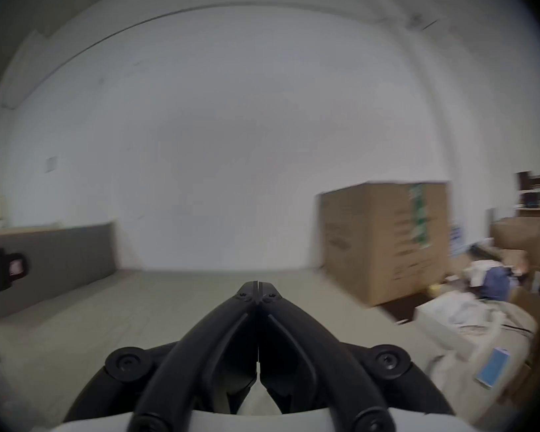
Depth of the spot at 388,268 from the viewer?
About 629 mm.
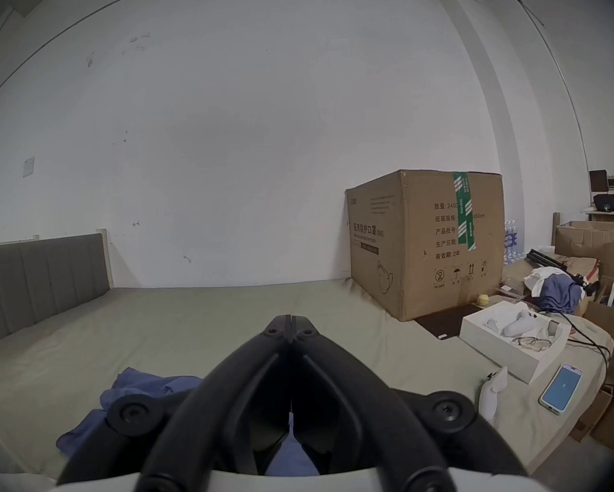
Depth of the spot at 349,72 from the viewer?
About 1136 mm.
